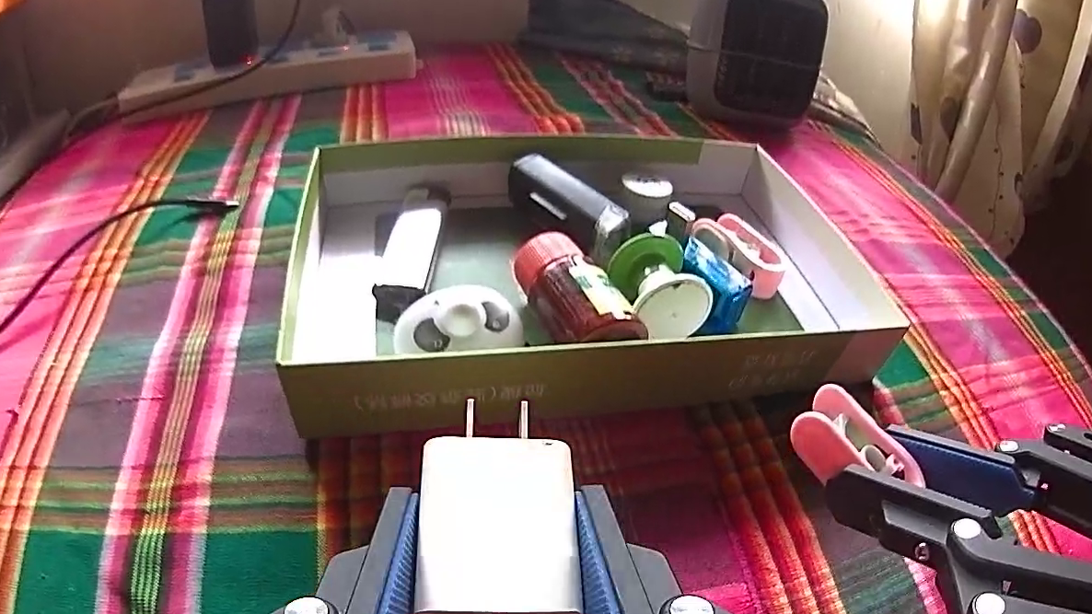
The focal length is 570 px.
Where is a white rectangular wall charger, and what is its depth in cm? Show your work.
Pixel: (497, 534)
Opposite edges: (419, 518), (576, 516)
Apparent span = √((576 − 419)² + (518 − 516)²) = 157 px
True span ≈ 3.1 cm
Depth = focal length × true span / apparent span = 570 × 3.1 / 157 = 11.3 cm
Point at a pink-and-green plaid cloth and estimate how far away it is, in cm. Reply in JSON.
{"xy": [105, 467], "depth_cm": 16.6}
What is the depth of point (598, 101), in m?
0.41
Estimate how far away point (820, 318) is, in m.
0.24
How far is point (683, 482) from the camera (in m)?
0.18
